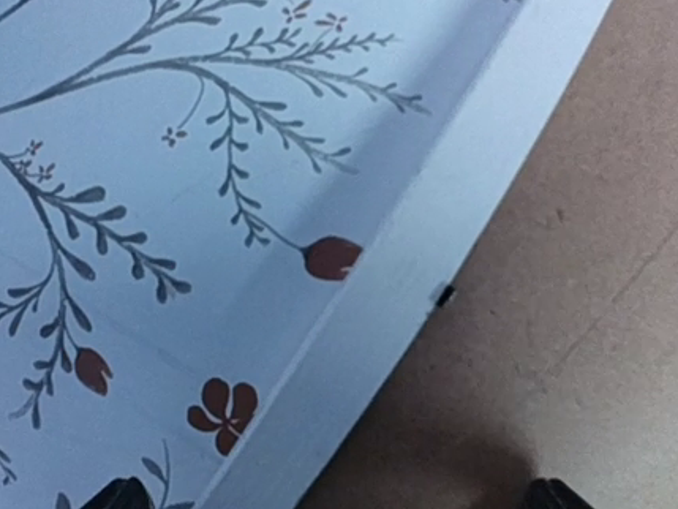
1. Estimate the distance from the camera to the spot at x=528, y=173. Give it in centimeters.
Its depth is about 10.3 centimeters.
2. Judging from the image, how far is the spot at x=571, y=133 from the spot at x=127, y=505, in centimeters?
About 11.3 centimeters apart.
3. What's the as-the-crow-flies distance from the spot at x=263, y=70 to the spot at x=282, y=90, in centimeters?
It comes to 0.6 centimeters.
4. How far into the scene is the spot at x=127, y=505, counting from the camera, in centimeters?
Approximately 8.5 centimeters.
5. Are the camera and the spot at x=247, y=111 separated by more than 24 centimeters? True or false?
false
